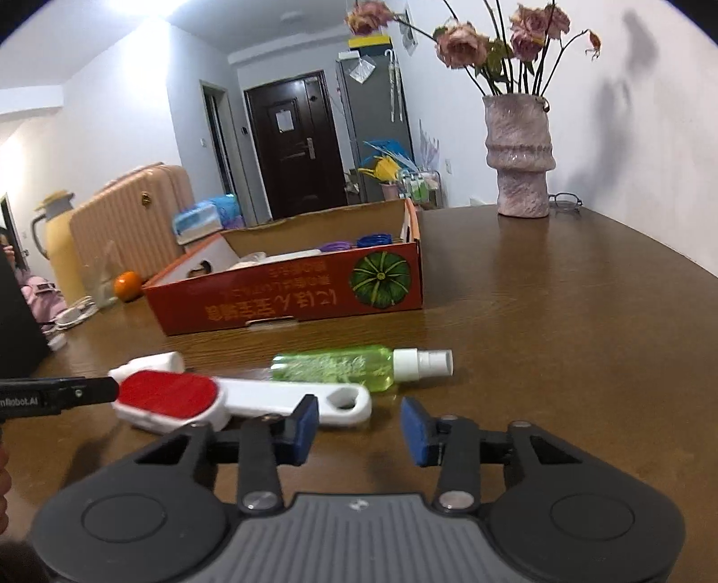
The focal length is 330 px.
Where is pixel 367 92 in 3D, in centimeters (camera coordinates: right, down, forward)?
(5.7, -211.1, 250.7)

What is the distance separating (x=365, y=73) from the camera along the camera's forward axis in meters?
2.406

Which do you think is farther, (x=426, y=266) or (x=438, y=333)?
(x=426, y=266)

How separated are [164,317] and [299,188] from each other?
185.04 inches

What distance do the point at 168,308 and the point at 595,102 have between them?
2.779 feet

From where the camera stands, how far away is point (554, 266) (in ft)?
1.208

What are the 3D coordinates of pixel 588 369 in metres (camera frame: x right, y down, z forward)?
(0.175, 0.035, 0.213)

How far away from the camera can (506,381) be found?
8.83 inches

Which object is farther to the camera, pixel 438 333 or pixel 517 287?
pixel 517 287

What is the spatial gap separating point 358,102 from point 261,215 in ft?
7.690

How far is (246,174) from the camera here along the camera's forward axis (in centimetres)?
395.2

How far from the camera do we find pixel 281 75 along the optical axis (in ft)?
11.981

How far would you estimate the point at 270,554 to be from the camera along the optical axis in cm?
4.1

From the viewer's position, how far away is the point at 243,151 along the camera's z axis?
3895 mm

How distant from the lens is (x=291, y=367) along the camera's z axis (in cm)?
23.6

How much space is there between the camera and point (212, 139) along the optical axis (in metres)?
2.952

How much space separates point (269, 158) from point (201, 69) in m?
1.841

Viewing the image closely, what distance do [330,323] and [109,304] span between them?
1.857 ft

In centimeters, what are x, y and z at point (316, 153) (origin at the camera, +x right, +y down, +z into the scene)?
(-64.3, -244.7, 432.4)

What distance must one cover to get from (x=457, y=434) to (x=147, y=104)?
331.6cm

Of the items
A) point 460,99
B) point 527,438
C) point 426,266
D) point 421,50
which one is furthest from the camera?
point 421,50

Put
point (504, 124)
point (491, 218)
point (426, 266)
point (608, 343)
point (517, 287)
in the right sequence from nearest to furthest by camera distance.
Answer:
point (608, 343), point (517, 287), point (426, 266), point (504, 124), point (491, 218)
